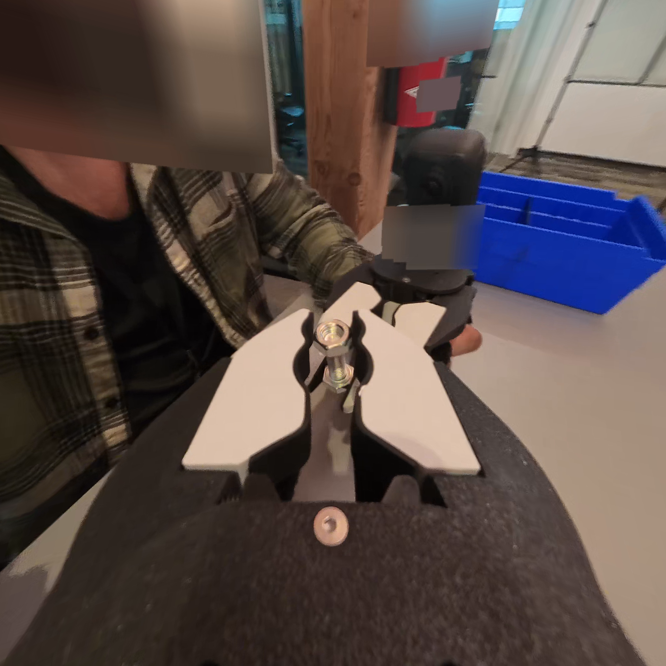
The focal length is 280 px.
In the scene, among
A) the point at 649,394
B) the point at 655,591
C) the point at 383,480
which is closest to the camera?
the point at 383,480

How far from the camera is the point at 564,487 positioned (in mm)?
240

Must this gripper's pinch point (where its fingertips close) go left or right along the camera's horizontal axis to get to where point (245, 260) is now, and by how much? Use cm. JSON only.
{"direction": "left", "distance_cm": 12.6}

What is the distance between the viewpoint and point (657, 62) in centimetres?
291.1

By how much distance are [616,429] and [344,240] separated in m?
0.371

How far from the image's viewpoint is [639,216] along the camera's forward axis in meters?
0.417

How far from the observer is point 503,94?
11.118ft

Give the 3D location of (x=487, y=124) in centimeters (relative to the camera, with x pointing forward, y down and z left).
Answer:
(360.7, -269.3, -199.9)

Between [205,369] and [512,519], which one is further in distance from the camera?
[205,369]

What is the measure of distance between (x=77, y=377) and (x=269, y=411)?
31.0 cm

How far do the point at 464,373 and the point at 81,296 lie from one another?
0.396m

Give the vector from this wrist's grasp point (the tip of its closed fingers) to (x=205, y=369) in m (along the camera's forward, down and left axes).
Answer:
(0.232, 0.058, 0.171)

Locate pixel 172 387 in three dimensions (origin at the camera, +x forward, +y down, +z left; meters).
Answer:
(0.355, 0.070, 0.204)

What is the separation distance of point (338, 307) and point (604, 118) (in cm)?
508.5

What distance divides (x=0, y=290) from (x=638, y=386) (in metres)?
0.613

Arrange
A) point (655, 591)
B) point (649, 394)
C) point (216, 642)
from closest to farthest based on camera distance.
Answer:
point (216, 642) → point (655, 591) → point (649, 394)

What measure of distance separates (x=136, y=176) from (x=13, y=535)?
1.170 feet

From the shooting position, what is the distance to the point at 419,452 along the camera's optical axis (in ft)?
0.217

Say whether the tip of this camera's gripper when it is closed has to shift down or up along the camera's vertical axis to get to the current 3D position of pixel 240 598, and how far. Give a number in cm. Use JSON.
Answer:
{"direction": "down", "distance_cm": 4.8}

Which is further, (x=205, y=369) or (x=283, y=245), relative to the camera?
(x=283, y=245)

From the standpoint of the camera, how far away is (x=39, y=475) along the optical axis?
0.868ft

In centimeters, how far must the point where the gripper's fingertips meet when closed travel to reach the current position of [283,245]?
32.4

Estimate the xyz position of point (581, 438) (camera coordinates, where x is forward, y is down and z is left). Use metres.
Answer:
(0.271, 0.102, -0.241)

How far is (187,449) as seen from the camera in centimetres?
6.6

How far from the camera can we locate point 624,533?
21.8cm

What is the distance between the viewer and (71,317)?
255mm
